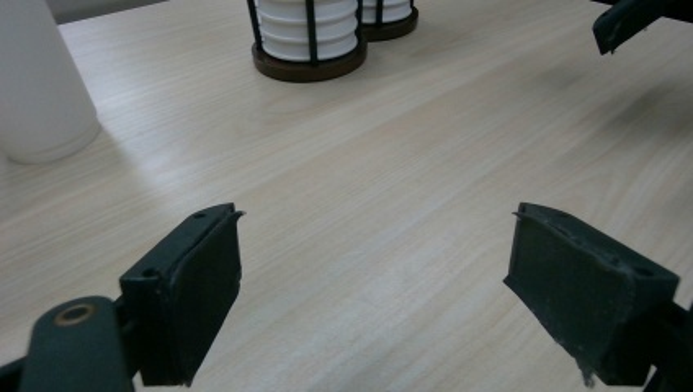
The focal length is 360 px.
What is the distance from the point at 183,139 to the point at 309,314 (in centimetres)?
16.4

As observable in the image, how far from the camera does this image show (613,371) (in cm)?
6.5

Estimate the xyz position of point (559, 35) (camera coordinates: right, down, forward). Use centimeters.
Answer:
(20.7, -15.7, 34.3)

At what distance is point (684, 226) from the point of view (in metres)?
0.175

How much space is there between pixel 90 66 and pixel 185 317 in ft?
1.255

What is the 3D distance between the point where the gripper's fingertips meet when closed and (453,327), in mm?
62

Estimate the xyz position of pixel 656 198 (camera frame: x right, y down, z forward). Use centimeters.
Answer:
(16.5, 0.1, 18.7)

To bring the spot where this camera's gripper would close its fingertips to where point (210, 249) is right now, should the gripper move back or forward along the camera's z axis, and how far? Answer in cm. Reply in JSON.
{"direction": "back", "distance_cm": 3.5}

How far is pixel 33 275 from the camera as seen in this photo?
0.169 m

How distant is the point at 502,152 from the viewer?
8.68 inches

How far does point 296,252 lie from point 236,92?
0.580ft

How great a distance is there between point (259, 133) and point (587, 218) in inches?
8.01

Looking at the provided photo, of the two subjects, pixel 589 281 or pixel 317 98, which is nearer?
pixel 589 281

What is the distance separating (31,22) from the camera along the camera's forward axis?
193 millimetres

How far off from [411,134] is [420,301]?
123 millimetres

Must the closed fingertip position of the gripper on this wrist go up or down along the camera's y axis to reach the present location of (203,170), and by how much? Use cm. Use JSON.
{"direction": "up", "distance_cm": 2.3}

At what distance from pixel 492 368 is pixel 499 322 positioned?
19 millimetres

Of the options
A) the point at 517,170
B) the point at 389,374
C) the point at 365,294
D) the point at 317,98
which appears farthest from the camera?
the point at 317,98

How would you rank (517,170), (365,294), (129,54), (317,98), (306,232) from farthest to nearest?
(129,54), (317,98), (517,170), (306,232), (365,294)

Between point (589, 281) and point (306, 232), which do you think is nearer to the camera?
point (589, 281)

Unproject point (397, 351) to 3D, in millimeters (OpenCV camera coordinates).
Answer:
(20, 59, 135)

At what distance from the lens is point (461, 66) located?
0.308 m

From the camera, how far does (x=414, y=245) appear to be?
172mm

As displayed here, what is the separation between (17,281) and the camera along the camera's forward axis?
0.547 ft

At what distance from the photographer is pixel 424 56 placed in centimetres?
32.6

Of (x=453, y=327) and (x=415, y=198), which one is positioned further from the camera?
(x=415, y=198)

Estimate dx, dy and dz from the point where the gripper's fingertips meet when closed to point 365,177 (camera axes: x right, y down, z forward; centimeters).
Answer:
(0.1, -1.9, 9.6)
